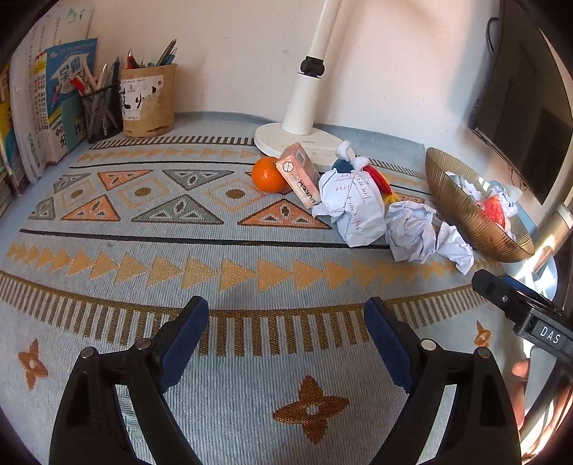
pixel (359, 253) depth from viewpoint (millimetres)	190
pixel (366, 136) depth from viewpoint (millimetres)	402
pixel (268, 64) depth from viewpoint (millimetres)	291
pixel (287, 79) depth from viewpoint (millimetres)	316
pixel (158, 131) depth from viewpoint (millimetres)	276
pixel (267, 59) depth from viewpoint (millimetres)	284
